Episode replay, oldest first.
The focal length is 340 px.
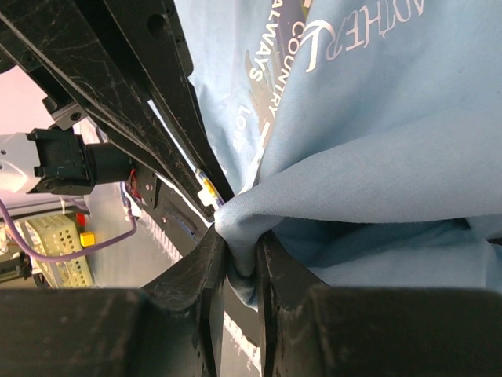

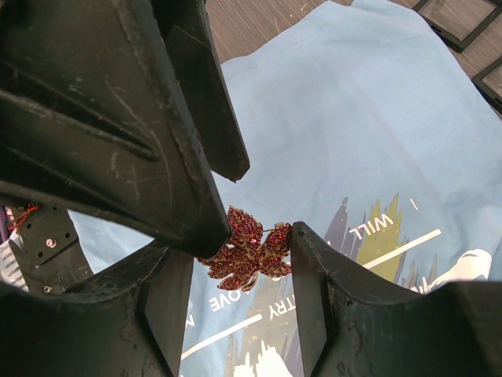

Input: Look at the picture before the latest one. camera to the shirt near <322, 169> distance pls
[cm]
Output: 10.9 cm
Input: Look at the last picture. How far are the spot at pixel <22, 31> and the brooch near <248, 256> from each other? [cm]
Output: 11.1 cm
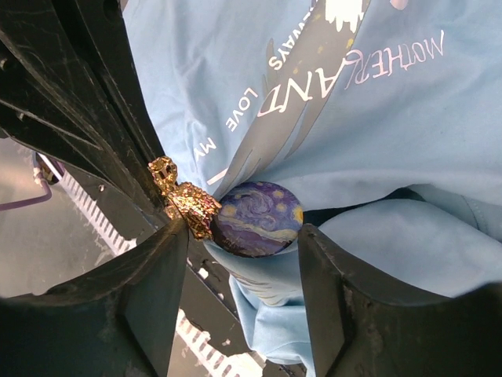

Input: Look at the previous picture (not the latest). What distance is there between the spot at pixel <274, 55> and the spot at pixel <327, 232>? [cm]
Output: 21.0 cm
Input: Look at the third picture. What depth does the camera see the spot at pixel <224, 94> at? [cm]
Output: 33.4 cm
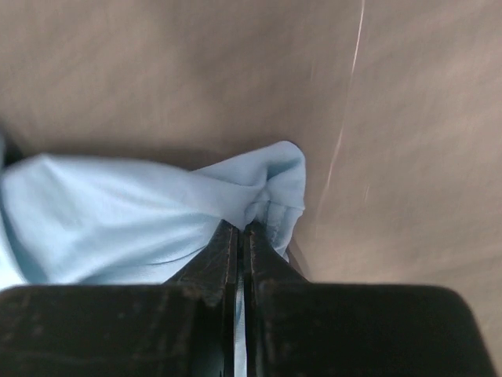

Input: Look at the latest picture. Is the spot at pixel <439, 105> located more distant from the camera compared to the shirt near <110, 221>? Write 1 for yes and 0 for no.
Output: 0
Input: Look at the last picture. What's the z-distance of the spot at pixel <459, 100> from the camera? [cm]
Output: 11.5 cm
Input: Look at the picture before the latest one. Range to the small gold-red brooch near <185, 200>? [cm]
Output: 14.2 cm
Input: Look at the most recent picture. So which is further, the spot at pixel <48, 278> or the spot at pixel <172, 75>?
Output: The spot at pixel <48, 278>
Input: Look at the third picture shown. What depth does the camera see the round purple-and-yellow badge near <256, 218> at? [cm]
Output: 15.3 cm
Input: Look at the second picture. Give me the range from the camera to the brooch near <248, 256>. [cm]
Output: 14.9 cm
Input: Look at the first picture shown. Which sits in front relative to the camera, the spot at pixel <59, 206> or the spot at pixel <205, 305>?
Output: The spot at pixel <205, 305>
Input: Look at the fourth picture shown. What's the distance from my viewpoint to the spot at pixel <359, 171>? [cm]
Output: 13.3 cm
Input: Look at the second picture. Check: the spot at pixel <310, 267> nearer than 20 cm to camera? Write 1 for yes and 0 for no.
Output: 1
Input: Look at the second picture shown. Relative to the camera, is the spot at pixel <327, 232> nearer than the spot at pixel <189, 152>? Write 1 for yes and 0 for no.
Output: 0
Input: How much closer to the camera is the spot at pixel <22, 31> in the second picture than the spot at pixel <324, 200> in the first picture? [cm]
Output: 3.1 cm
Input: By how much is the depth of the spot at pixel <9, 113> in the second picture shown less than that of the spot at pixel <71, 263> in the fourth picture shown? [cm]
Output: 8.3 cm
